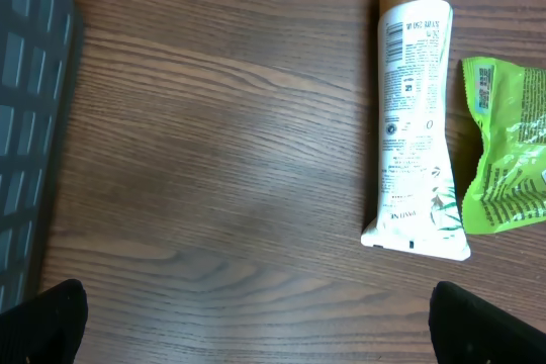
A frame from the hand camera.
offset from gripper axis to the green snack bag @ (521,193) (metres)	right: 0.207, down: 0.046
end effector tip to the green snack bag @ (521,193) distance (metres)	0.261
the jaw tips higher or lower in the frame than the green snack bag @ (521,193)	lower
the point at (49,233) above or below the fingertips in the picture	above
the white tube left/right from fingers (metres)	right: 0.118
